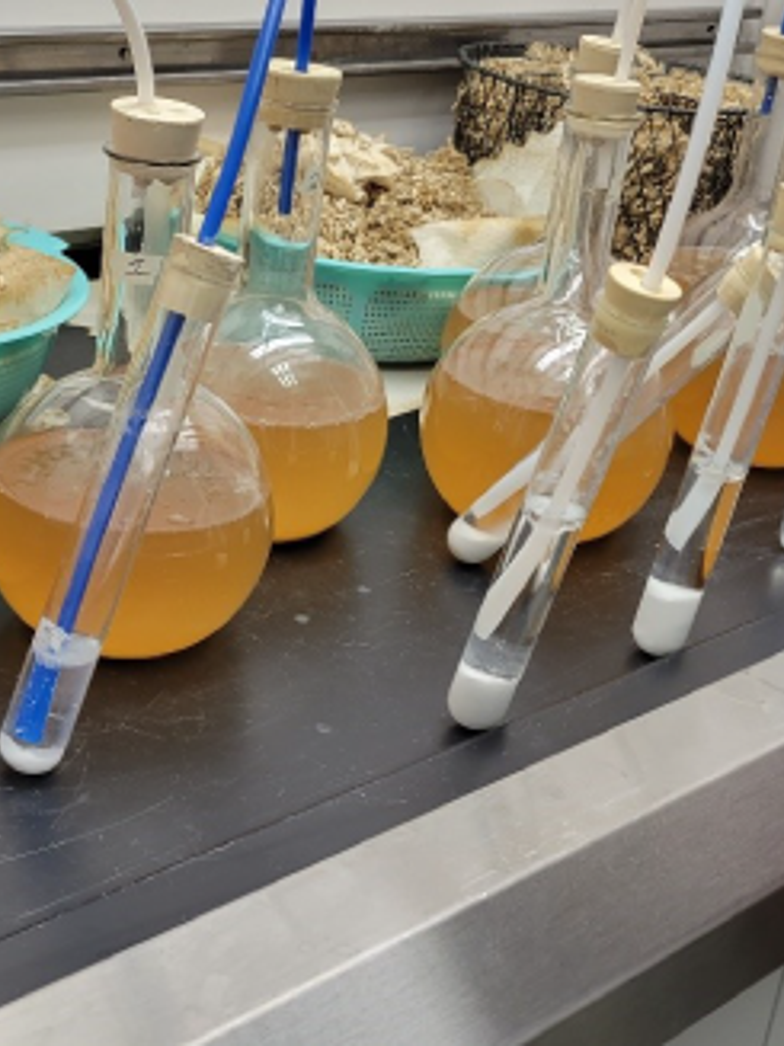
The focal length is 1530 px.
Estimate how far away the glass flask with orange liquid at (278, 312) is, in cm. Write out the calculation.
Edge pixels: (271, 63), (335, 525)
Actual span ≈ 22.5 cm
Span in the image = √((335 - 271)² + (525 - 63)²) = 466 px
Depth = focal length × actual span / span in the image = 1530 × 22.5 / 466 = 73.9 cm
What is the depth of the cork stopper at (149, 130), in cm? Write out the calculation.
Edge pixels: (109, 130), (202, 130)
Actual span ≈ 3.4 cm
Span in the image = 202 - 109 = 93 px
Depth = focal length × actual span / span in the image = 1530 × 3.4 / 93 = 55.9 cm
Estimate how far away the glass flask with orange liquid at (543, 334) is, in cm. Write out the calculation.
Edge pixels: (572, 78), (616, 528)
Actual span ≈ 23.1 cm
Span in the image = √((616 - 572)² + (528 - 78)²) = 452 px
Depth = focal length × actual span / span in the image = 1530 × 23.1 / 452 = 78.2 cm
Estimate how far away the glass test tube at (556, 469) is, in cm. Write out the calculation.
Edge pixels: (649, 268), (465, 728)
Actual span ≈ 19.9 cm
Span in the image = √((649 - 465)² + (728 - 268)²) = 495 px
Depth = focal length × actual span / span in the image = 1530 × 19.9 / 495 = 61.5 cm
